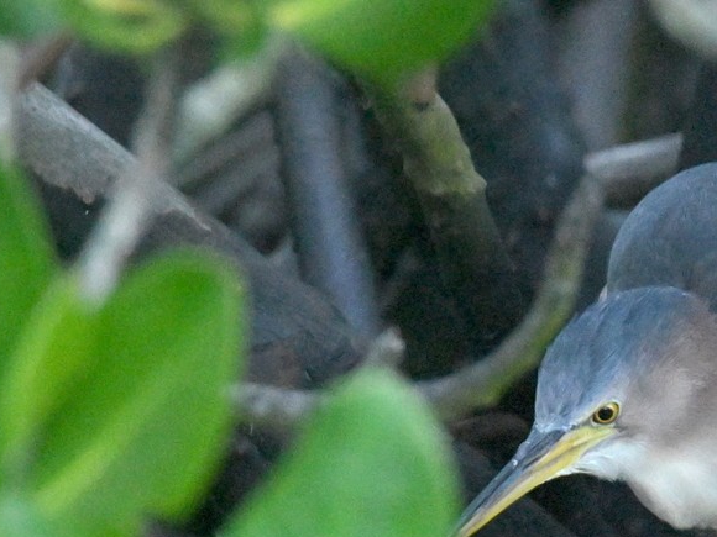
From this photo, how wide is the thin twig located at (488, 367) (metres)? No need to be exact.
0.01 meters

